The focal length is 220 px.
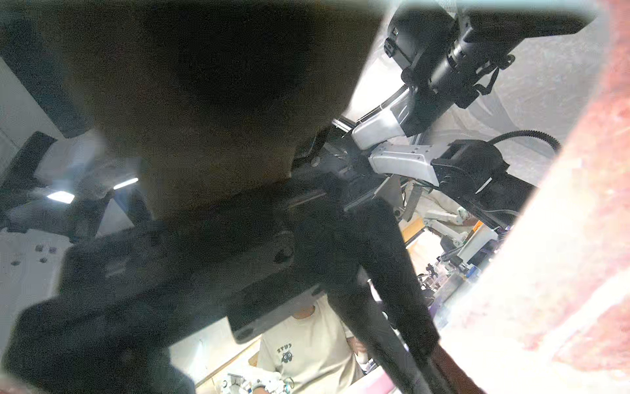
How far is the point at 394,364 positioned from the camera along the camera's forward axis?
6.8 centimetres

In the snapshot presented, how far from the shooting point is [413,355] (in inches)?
2.60

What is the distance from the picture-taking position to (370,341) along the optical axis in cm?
7.8

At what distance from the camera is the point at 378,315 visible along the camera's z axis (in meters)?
0.08

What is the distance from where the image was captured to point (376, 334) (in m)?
0.08

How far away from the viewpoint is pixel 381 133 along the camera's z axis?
1.136 ft

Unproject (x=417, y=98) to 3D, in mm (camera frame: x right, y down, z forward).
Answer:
(132, -116, 282)

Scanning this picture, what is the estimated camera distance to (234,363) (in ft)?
0.24

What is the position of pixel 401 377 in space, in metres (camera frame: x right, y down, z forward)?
(0.025, 0.049, 0.063)

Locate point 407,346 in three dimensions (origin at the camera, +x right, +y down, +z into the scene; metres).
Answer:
(0.029, 0.043, 0.068)

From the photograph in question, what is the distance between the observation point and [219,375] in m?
0.06

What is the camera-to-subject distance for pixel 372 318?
0.08m
